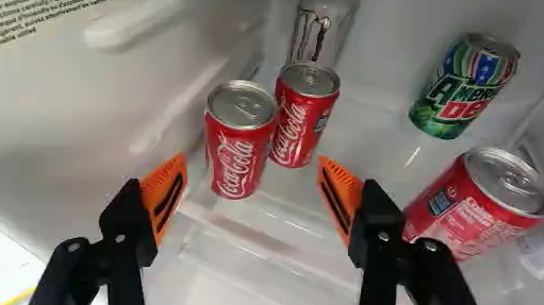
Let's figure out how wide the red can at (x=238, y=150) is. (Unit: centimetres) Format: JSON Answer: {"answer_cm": 5.1}
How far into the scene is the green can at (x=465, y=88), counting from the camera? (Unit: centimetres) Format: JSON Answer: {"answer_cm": 27.8}
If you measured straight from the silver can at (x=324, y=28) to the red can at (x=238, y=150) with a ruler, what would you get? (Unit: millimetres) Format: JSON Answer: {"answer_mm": 168}
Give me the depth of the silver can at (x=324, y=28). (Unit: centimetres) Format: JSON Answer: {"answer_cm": 27.0}
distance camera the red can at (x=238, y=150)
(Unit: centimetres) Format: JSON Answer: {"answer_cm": 19.1}
